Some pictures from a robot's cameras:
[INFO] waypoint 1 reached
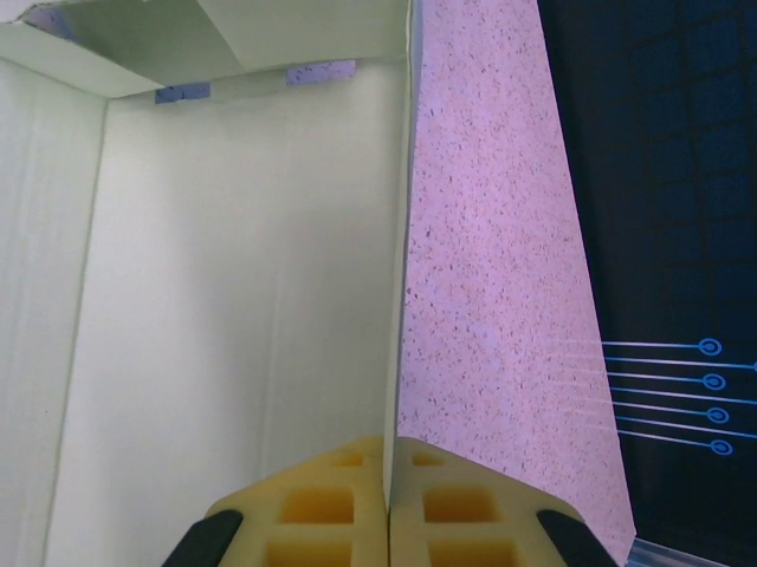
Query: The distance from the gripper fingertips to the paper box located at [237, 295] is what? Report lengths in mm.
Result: 75 mm
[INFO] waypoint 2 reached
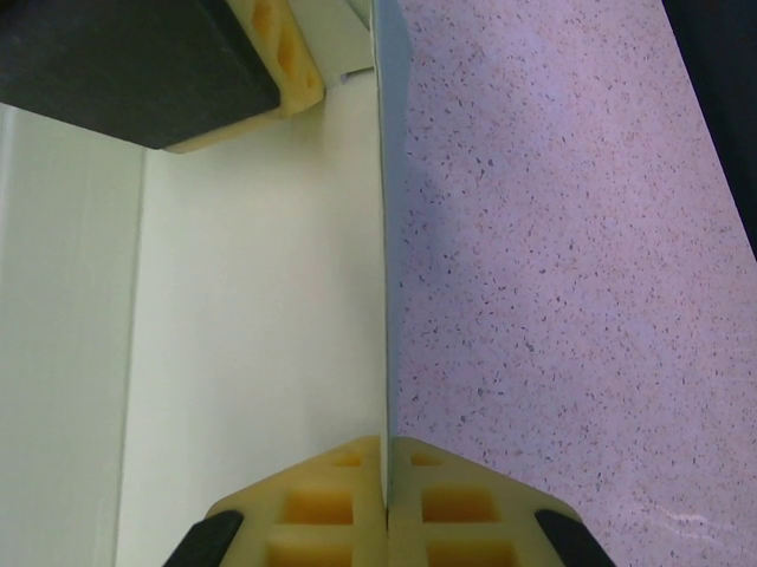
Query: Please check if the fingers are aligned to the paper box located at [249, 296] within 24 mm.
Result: no
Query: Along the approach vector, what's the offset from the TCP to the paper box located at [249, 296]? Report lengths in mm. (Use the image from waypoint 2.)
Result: 53 mm
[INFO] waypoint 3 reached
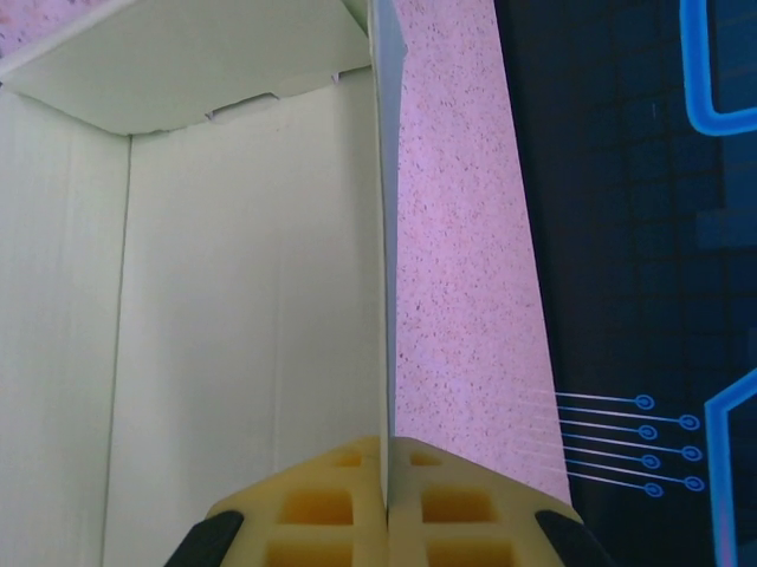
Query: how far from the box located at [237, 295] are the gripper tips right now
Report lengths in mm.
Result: 68 mm
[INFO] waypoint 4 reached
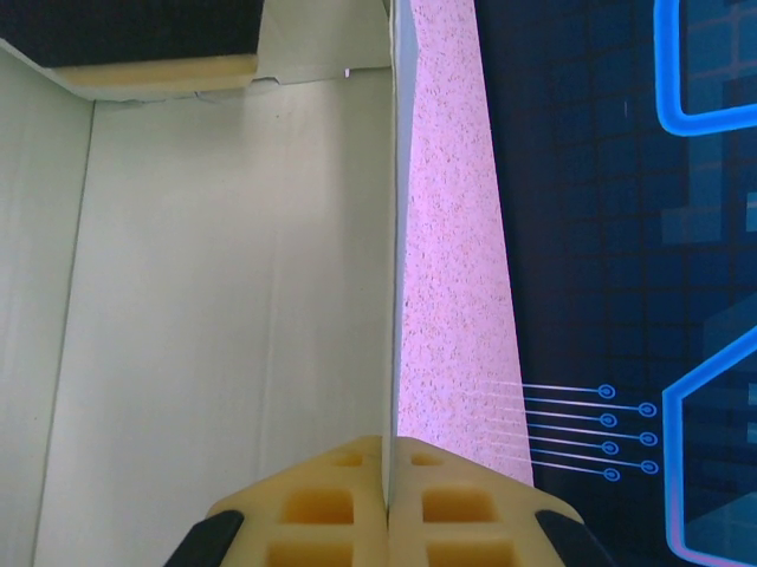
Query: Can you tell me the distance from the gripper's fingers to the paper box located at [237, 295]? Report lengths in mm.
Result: 75 mm
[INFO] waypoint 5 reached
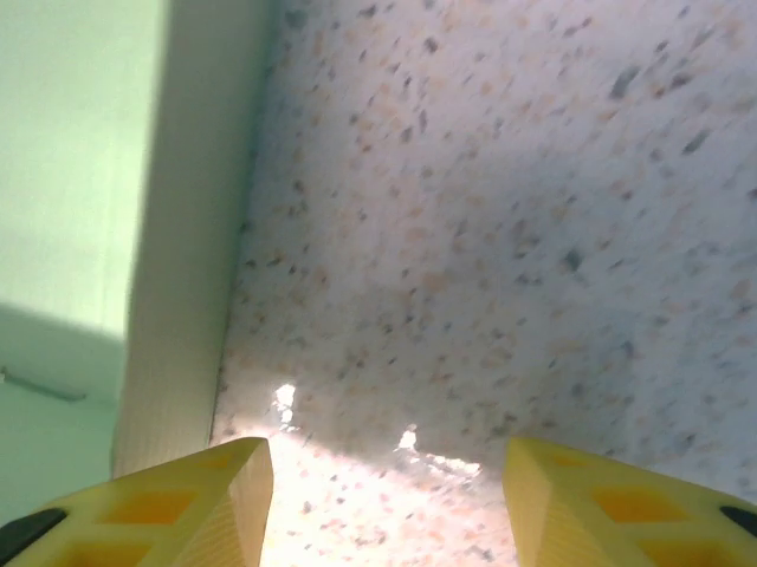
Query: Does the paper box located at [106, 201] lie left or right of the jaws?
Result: left
